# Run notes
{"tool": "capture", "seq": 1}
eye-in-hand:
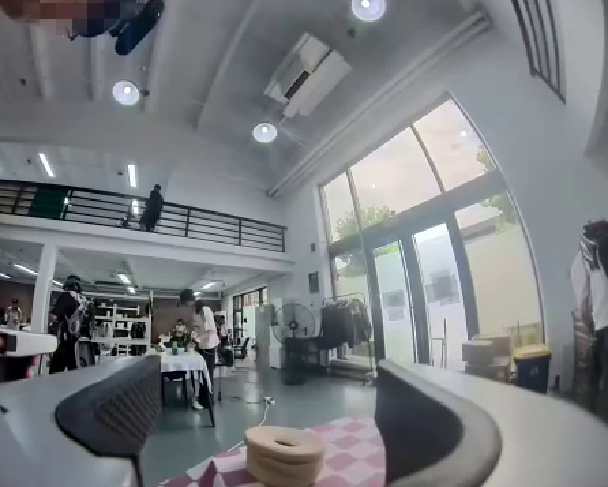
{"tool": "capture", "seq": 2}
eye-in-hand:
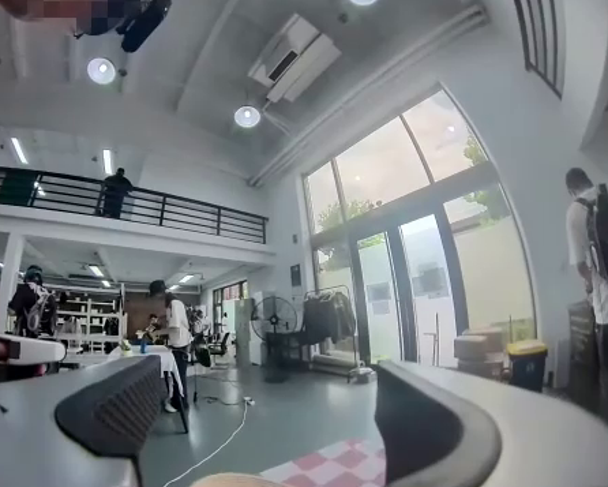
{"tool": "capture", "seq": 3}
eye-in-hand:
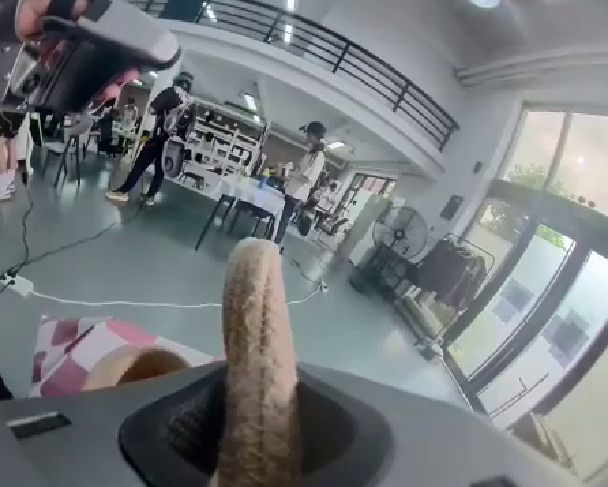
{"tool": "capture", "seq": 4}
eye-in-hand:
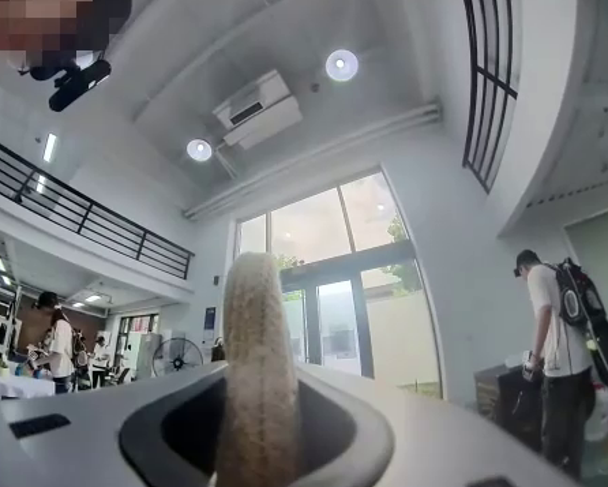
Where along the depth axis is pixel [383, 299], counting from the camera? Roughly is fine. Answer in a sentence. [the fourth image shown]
It's 3.1m away.
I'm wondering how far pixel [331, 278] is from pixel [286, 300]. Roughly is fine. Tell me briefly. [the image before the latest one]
Somewhere around 1.3m.
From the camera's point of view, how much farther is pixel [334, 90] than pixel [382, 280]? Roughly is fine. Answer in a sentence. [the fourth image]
It's 0.8m farther away.
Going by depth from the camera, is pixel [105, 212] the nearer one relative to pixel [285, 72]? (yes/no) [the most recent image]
yes
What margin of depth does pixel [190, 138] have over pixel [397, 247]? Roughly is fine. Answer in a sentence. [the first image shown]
It's 1.2m deeper.
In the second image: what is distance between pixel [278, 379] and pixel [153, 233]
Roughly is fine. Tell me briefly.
Close to 3.5m.
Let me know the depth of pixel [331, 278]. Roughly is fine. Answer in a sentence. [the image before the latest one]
The depth is 3.1m.
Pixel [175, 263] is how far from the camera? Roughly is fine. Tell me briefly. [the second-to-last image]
About 1.5m.
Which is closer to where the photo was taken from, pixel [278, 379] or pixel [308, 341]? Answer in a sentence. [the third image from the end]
It's pixel [278, 379].
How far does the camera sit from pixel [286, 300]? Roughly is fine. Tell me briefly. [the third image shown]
Close to 1.9m.
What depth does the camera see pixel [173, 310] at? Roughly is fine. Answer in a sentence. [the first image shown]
The depth is 6.7m.
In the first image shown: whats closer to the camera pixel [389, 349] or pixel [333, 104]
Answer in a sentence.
Pixel [389, 349] is nearer.
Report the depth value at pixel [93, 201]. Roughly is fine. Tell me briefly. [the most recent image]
Estimated at 2.6m.
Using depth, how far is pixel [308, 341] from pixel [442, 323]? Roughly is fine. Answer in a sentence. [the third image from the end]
My estimate is 2.2m.
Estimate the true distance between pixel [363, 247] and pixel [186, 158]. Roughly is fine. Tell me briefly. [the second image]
Around 4.6m.
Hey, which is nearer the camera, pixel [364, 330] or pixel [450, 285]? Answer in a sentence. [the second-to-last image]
Pretty sure it's pixel [364, 330].
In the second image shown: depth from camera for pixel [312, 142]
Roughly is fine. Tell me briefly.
About 4.5m.
